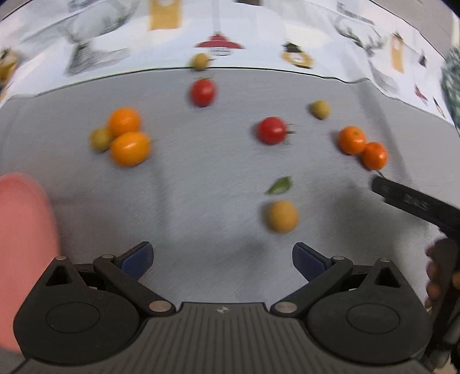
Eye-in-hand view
Measure the width of the brown-yellow fruit at pixel (281, 215) from the image. In centimetres, please. Just the number.
Answer:
3.0
